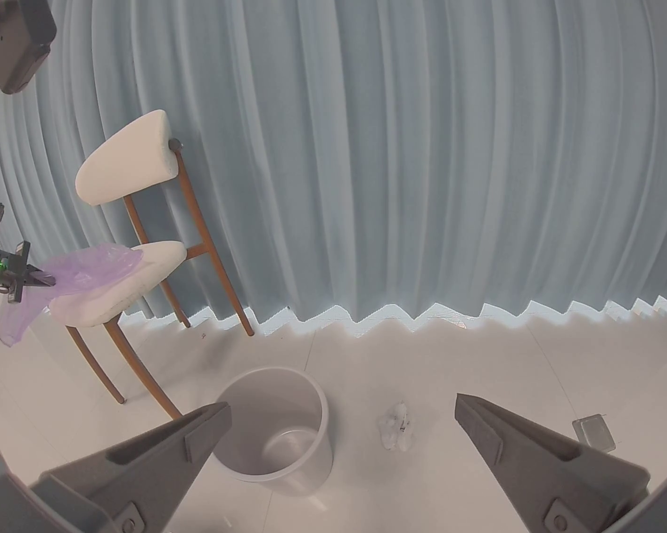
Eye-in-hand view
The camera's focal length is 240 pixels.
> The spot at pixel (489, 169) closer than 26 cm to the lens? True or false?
false
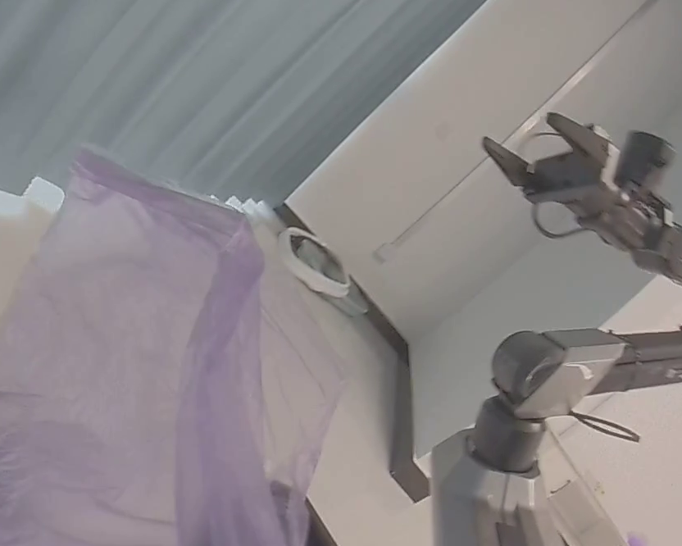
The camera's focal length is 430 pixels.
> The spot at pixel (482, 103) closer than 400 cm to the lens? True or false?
true
